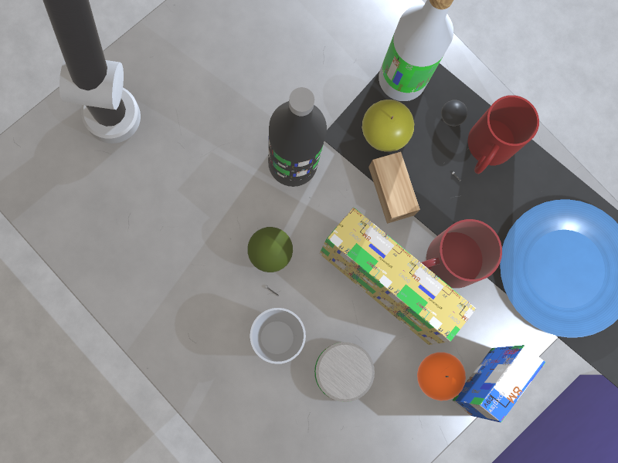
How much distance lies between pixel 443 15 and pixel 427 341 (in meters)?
0.468

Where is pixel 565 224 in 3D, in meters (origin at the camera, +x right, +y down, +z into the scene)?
(0.391, -0.011, 1.266)

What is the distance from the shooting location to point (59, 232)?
123.3cm

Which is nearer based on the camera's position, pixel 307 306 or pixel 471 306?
pixel 471 306

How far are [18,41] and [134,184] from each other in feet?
3.771

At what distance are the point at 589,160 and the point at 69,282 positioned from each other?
4.966ft

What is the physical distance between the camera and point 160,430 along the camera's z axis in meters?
2.047

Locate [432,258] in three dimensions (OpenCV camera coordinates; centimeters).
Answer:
(17.5, 3.9, 116.8)

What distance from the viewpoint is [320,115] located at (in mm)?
1077

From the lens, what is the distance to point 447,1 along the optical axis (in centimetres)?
100.0

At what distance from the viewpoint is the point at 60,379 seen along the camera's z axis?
2.054 metres

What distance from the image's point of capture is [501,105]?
121.8 centimetres

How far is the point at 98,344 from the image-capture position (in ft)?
6.801

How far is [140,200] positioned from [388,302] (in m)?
0.400

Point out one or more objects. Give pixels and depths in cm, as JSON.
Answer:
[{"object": "block", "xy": [394, 187], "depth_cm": 122.0}, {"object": "mug", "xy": [507, 126], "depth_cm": 128.9}]

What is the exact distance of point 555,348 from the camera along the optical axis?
2.133 meters

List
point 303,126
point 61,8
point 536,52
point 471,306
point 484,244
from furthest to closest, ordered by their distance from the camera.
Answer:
point 536,52
point 484,244
point 471,306
point 303,126
point 61,8

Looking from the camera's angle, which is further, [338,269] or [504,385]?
[338,269]
